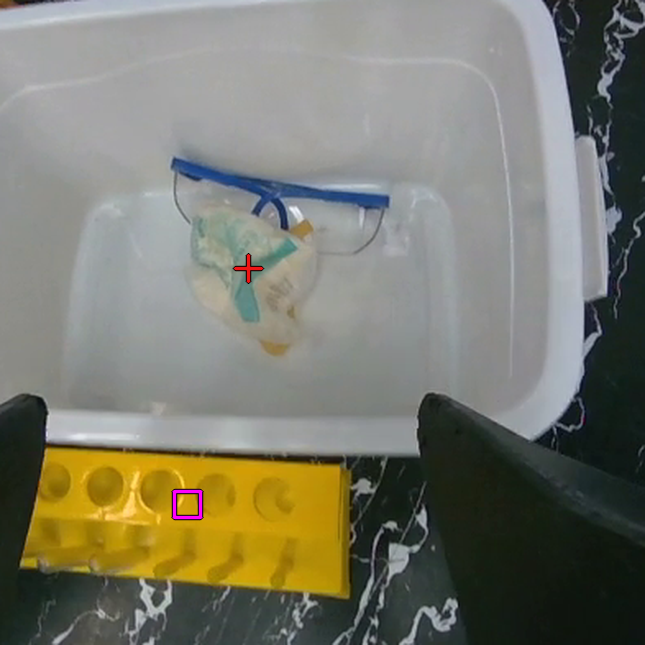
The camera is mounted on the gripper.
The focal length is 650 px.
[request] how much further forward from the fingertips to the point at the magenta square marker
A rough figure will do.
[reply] around 7 centimeters
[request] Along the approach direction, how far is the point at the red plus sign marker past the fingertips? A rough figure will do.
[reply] around 22 centimeters
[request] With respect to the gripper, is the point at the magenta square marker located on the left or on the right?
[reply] left
